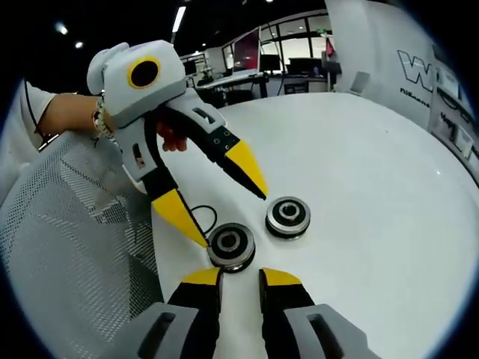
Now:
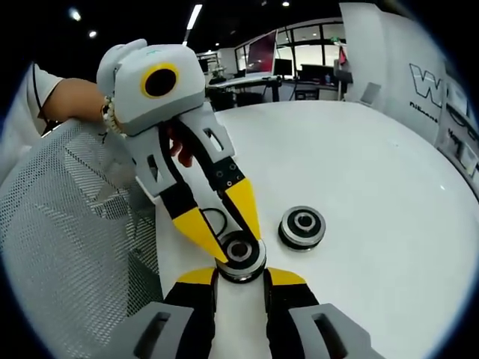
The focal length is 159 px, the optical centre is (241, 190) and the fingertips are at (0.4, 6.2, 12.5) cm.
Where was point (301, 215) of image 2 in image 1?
[285, 205]
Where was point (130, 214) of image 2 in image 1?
[129, 219]
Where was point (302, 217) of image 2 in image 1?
[287, 207]
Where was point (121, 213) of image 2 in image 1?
[121, 220]
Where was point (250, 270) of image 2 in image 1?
[239, 259]
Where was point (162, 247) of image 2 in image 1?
[159, 247]
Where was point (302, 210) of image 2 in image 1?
[287, 200]
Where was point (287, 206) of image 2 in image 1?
[272, 198]
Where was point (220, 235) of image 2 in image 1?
[211, 229]
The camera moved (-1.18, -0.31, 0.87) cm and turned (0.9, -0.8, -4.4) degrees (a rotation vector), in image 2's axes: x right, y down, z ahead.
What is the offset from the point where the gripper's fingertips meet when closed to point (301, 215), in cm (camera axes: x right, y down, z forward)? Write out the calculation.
Same point in image 1: (285, 205)
Lens distortion: too large to triangulate
Depth ≈ 13.6 cm
Right of the camera ≈ 5.4 cm
Down from the camera ≈ 2.3 cm
Offset = (right, down, depth) − fingertips = (5.4, 2.3, 13.6) − (0.4, 6.2, 12.5) = (5.0, -3.9, 1.1) cm
Would closing now pinch that exact spot? no
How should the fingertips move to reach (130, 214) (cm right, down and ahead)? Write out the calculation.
Same point in image 1: (129, 219)
Lens distortion: too large to triangulate
Depth ≈ 17.5 cm
Right of the camera ≈ -15.0 cm
Down from the camera ≈ 3.2 cm
Offset = (right, down, depth) − fingertips = (-15.0, 3.2, 17.5) − (0.4, 6.2, 12.5) = (-15.4, -3.0, 5.0) cm
Would closing now pinch that exact spot? no
